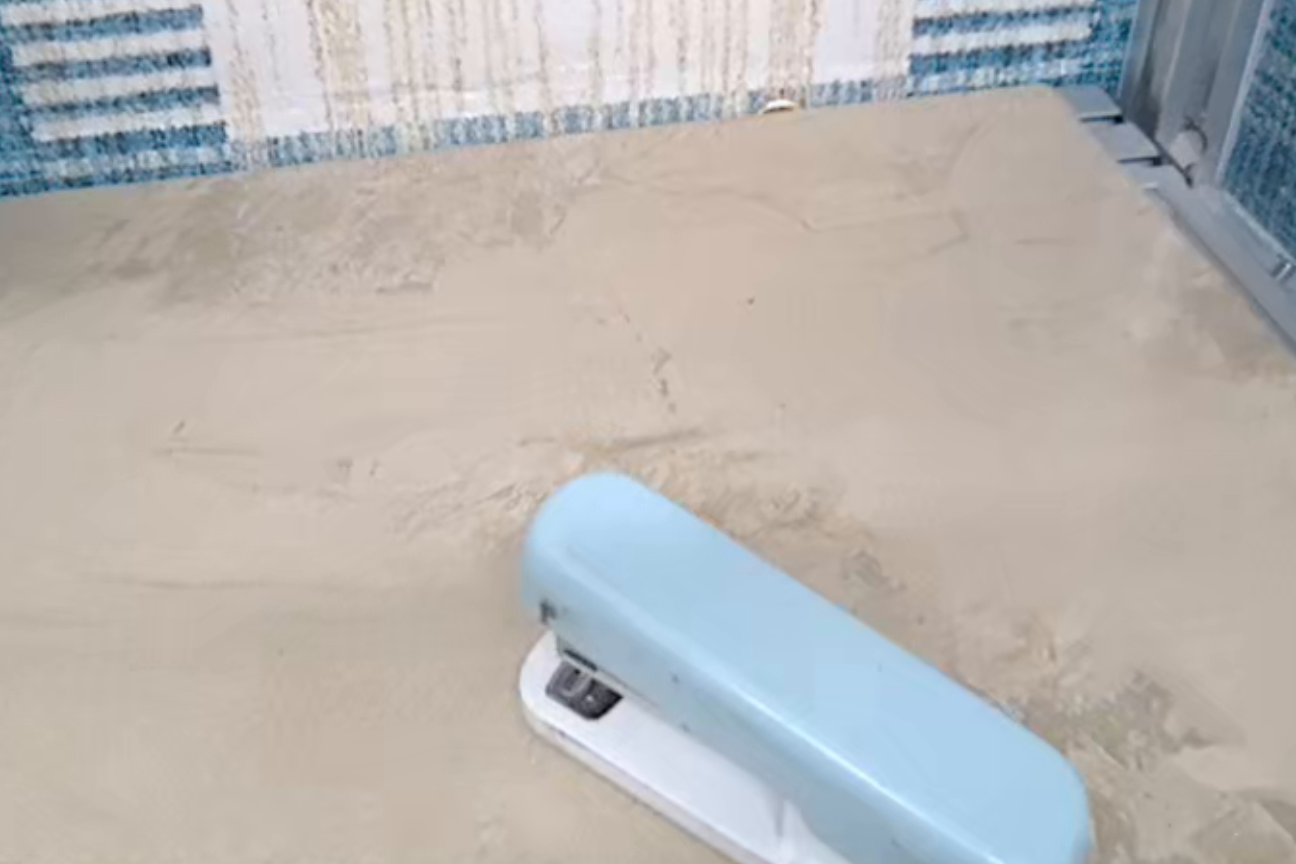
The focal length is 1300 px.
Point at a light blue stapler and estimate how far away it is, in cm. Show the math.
Position in the image: (703, 678)
Opposite edges: (717, 848), (860, 624)
Size in pixels = sqrt((860 - 717)**2 + (848 - 624)**2) = 266 px
Actual size ~ 4.8 cm
Depth = focal length * actual size / size in pixels = 1300 * 4.8 / 266 = 23.5 cm
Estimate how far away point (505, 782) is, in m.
0.255
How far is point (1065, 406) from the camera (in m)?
0.332
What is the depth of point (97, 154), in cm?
47.9
